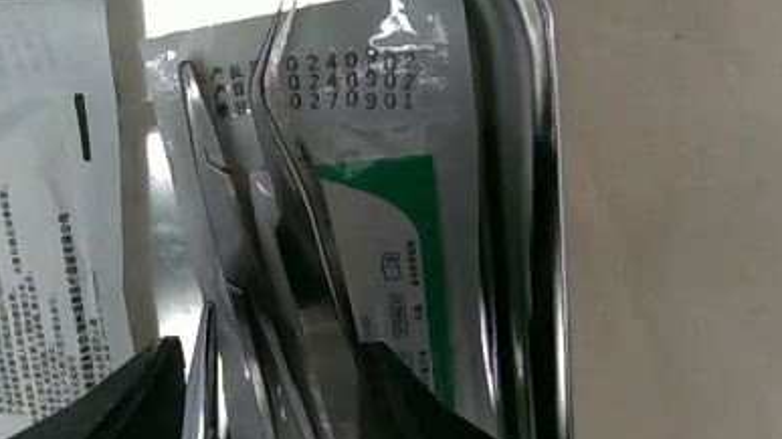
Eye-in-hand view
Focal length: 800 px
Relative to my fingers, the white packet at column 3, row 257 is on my left.
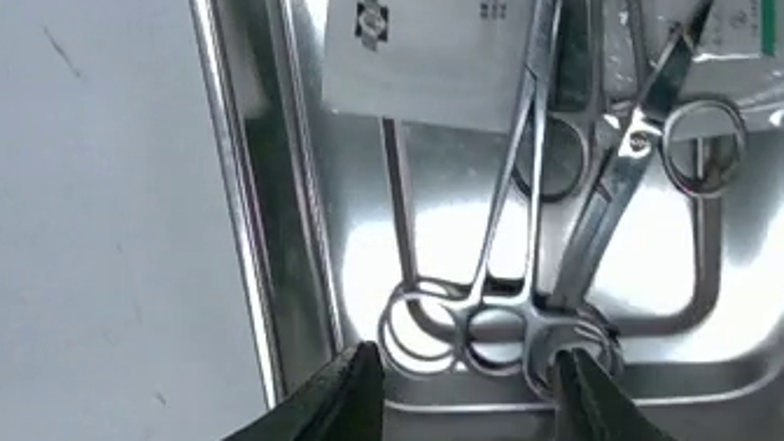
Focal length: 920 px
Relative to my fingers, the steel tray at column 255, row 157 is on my left.
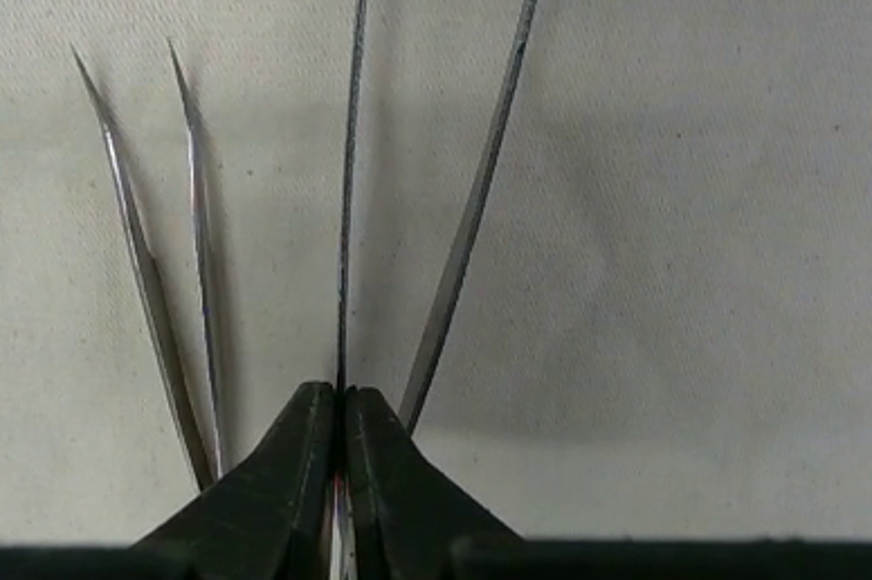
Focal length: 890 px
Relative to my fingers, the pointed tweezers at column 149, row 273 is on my left.
